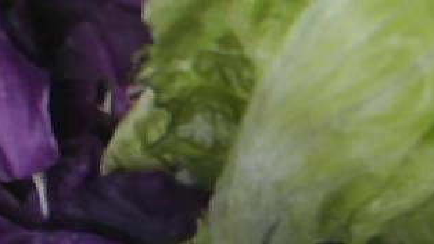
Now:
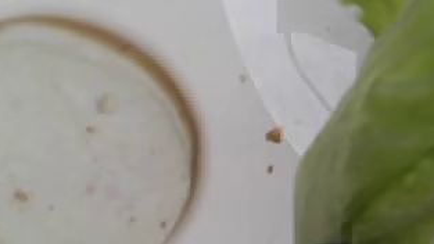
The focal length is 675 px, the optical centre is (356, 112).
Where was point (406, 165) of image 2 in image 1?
moved
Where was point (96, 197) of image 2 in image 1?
out of view
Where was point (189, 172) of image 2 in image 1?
out of view
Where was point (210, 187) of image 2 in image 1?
out of view
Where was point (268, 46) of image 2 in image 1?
out of view
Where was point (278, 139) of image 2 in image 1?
out of view
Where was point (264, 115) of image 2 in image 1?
out of view
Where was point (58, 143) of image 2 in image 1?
out of view
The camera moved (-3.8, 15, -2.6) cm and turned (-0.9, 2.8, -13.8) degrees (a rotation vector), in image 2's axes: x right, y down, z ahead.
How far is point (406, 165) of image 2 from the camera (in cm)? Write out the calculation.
Match in image 1: it moved, so can't triangulate
Depth by eye: about 11.2 cm
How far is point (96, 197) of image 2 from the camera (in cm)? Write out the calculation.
Match in image 1: out of view, so can't triangulate
Depth by eye: about 23.2 cm
